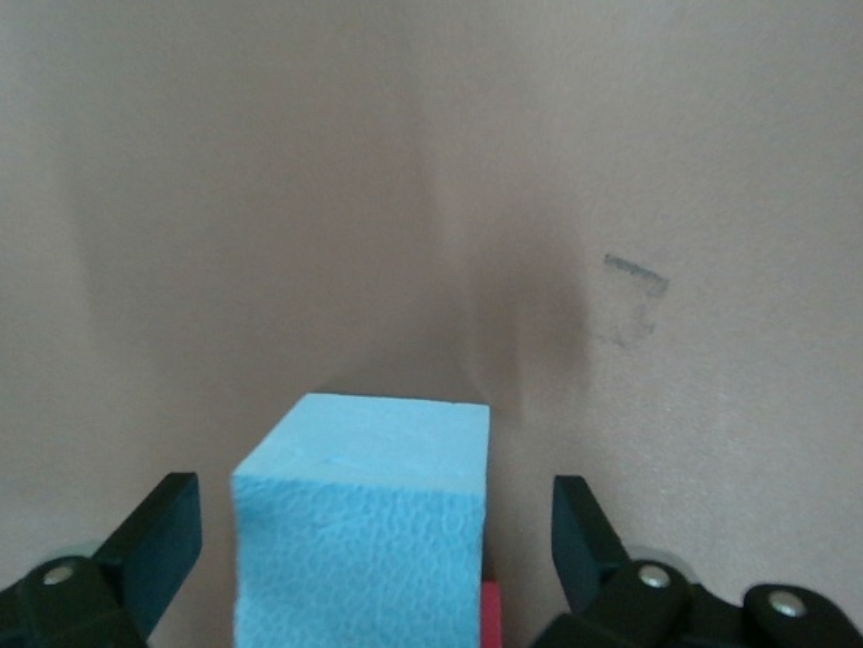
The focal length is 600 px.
What is the separation between the fingertips and the light blue block?
A) 6cm
B) 2cm
C) 3cm
Answer: C
